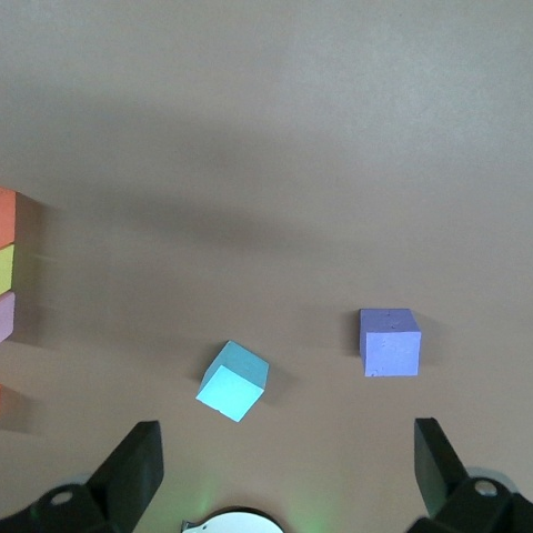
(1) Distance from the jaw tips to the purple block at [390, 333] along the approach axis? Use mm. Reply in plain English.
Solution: Moving straight along its axis, the tool tip reaches the level of the purple block at [390, 333] after 315 mm.
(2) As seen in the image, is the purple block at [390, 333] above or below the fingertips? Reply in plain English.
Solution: The purple block at [390, 333] appears above the fingertips in the image.
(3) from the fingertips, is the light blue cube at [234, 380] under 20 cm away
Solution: nope
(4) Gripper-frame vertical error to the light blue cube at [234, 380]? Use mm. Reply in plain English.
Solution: The up/down offset of the light blue cube at [234, 380] from the tool axis, in the tool frame, is 111 mm down.
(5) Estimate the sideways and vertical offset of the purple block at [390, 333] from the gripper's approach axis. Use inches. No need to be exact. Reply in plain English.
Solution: The alignment correction needed for the purple block at [390, 333] in the gripper frame is 4 in to the right and 2 in down.
